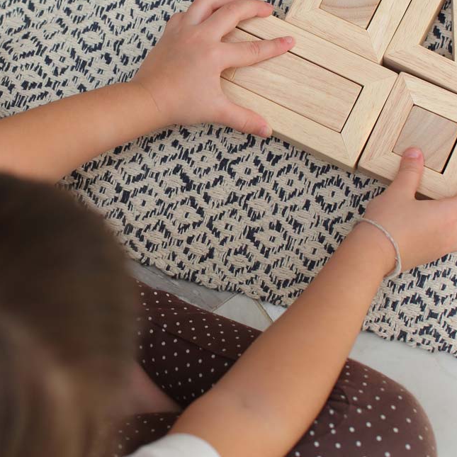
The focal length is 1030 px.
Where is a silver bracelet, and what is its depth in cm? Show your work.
Location: (393, 243)
Edge pixels: (370, 218), (399, 272)
Apparent span = √((399 - 370)² + (272 - 218)²) = 61 px
Actual span ≈ 4.5 cm
Distance from the camera = focal length · actual span / apparent span = 1030 · 4.5 / 61 = 76.0 cm
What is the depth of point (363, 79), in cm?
77.9
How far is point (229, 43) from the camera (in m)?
0.78
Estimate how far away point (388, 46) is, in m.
0.78
